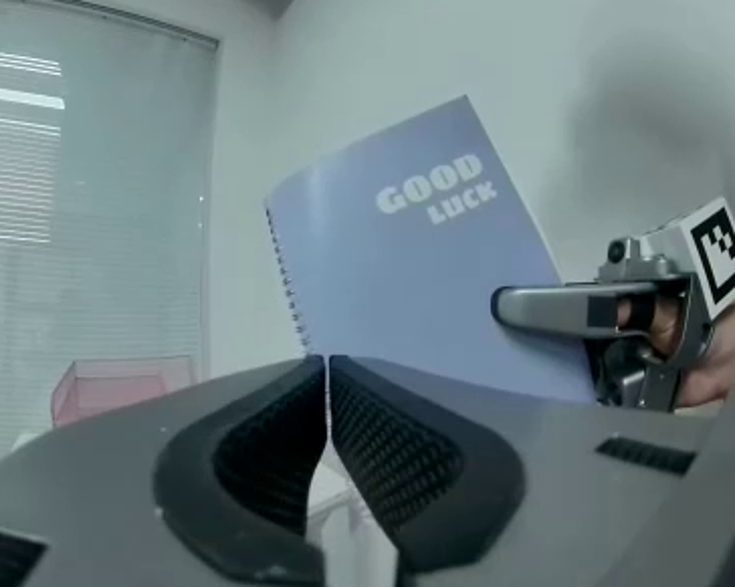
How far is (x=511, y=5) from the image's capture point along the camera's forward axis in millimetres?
453

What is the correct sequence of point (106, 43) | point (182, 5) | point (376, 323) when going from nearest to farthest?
point (376, 323) → point (106, 43) → point (182, 5)

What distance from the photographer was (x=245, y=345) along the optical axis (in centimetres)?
115.5

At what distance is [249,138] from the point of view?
112.0 centimetres

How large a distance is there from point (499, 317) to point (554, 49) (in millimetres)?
592

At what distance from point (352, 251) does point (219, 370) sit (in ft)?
3.548

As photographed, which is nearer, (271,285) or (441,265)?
(441,265)

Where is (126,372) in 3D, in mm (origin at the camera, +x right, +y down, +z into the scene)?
(-617, 246, 679)

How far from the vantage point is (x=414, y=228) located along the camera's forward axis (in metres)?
0.206

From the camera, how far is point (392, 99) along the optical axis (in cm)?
73.7

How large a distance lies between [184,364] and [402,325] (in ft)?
2.654

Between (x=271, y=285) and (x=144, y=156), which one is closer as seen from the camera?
(x=144, y=156)

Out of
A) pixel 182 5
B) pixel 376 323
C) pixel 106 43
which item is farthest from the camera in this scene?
pixel 182 5

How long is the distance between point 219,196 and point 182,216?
0.164m

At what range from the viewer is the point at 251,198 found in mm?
1145

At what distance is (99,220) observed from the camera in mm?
775

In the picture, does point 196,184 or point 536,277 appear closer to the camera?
point 536,277

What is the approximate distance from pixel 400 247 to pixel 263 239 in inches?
43.27

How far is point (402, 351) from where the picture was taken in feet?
0.670

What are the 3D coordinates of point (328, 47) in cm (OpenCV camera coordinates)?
(-12.6, -92.4, 90.0)

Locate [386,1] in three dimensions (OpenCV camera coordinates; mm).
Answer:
(97, -900, 679)

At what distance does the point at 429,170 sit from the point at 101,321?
1.110 meters

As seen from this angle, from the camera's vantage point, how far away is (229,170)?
3.508 feet
